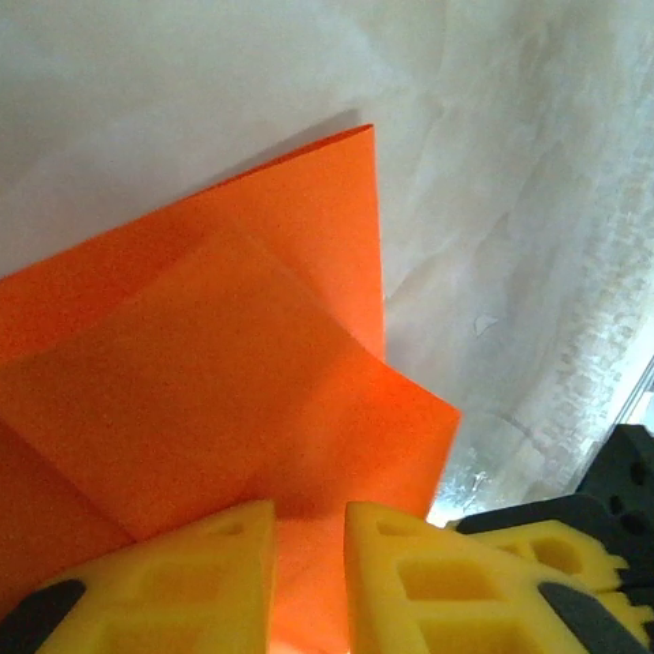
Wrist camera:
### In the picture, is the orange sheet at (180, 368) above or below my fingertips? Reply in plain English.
In the picture, the orange sheet at (180, 368) is above the fingertips.

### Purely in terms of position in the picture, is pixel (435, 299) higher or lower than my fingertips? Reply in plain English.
Pixel (435, 299) is higher in the picture.

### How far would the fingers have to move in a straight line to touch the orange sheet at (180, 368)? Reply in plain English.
Straight-line range from the fingertips to the orange sheet at (180, 368): 42 millimetres.

